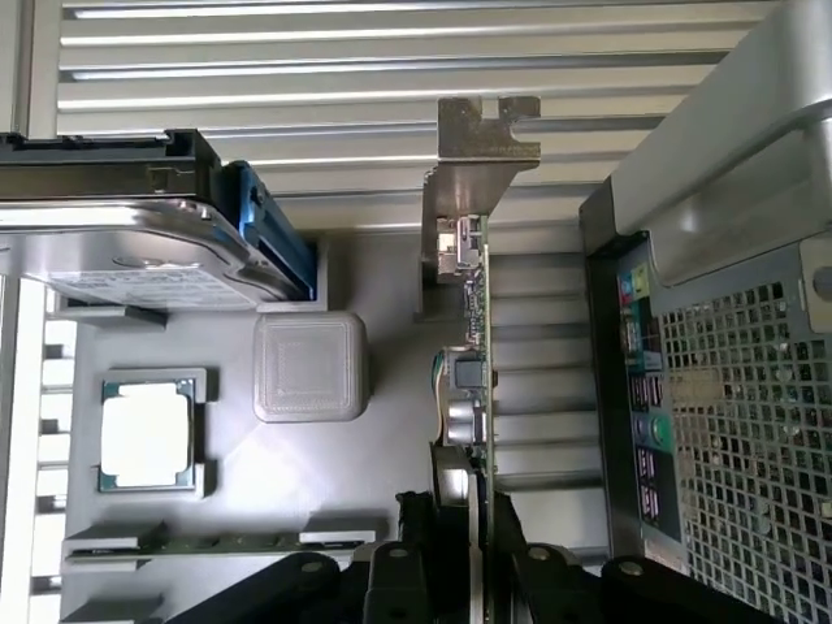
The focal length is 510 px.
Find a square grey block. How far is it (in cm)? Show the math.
Pixel: (310, 368)
Opposite edges: (254, 368), (368, 365)
Size in pixels = √((368 - 254)² + (368 - 365)²) = 114 px
Actual size ≈ 3.0 cm
Distance = focal length · actual size / size in pixels = 510 · 3.0 / 114 = 13.4 cm
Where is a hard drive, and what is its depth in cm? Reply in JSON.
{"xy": [131, 248], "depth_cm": 15.2}
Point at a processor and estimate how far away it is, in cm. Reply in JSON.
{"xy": [150, 433], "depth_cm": 25.1}
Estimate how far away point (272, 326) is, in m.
0.134
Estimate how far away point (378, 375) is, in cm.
27.2
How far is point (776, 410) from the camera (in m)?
0.155
